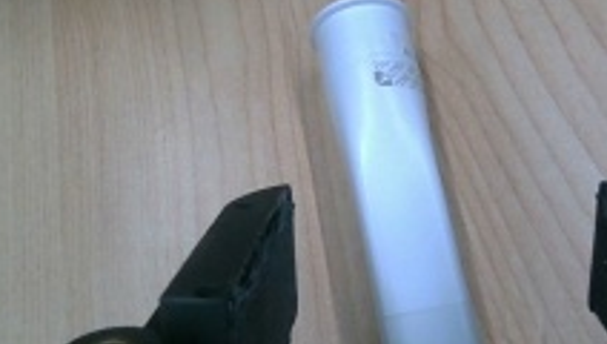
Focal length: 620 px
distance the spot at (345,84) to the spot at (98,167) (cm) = 6.9
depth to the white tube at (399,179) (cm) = 13.4
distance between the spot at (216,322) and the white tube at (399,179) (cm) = 7.3
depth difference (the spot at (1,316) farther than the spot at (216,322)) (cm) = 8.7
